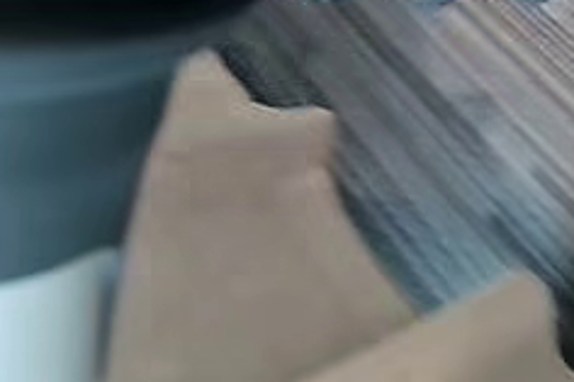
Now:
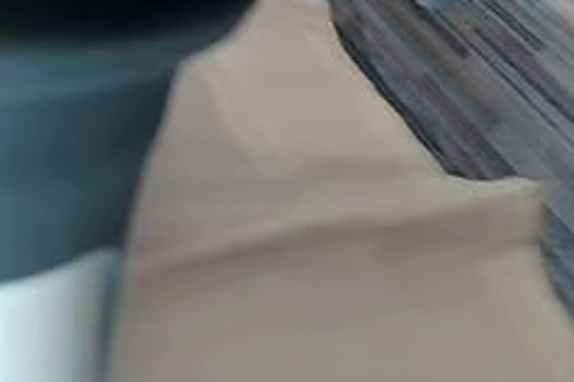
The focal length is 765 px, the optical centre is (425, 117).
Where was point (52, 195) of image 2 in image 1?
on the gripper
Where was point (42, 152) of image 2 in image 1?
on the gripper
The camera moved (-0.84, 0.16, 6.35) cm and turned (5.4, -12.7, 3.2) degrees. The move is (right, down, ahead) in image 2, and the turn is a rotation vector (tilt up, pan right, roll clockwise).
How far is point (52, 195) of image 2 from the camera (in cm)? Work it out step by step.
Match in image 1: it moves with the camera, so can't triangulate
Depth by eye ≈ 6.5 cm
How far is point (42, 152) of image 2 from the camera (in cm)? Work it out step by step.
Match in image 1: it moves with the camera, so can't triangulate
Depth by eye ≈ 6.2 cm
